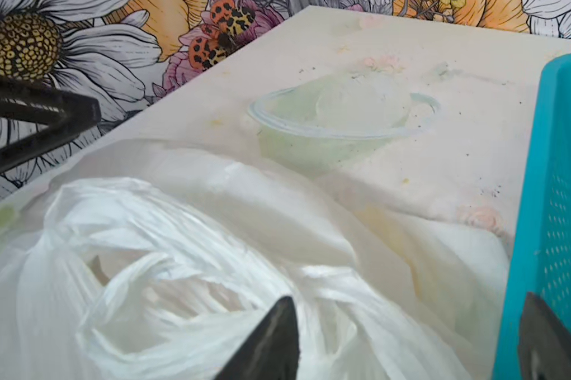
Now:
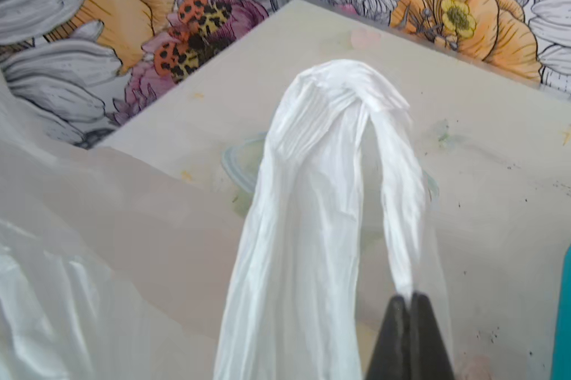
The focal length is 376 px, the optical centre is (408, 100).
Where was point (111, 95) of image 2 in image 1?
[151, 80]
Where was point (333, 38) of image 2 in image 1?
[343, 24]
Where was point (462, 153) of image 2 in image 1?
[461, 81]
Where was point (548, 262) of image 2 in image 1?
hidden
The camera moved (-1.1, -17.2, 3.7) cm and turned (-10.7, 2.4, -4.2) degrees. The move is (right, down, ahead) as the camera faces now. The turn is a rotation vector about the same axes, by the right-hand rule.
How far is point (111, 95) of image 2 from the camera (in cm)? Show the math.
Match in image 1: (151, 80)
Lens distortion: small
With the camera's turn undone = (151, 80) rotated by (10.7, -2.4, 4.2) degrees = (123, -15)
Disparity in y = -15 - 95 = -110 px
Pixels from centre = -15 - 100 = -115 px
Depth = (focal length × move down - pixels from centre × move ahead) / disparity = (376 × (-17.2) - (-115) × 3.7) / (-110) = (-6467.2 - (-425.5)) / (-110) = -6041.7 / (-110) = 54.9 cm
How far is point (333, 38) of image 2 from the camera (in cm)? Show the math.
Match in image 1: (343, 24)
Lens distortion: small
With the camera's turn undone = (343, 24) rotated by (10.7, -2.4, 4.2) degrees = (331, -59)
Disparity in y = -59 - 38 = -97 px
Pixels from centre = -59 - 100 = -159 px
Depth = (focal length × move down - pixels from centre × move ahead) / disparity = (376 × (-17.2) - (-159) × 3.7) / (-97) = (-6467.2 - (-588.3)) / (-97) = -5878.9 / (-97) = 60.6 cm
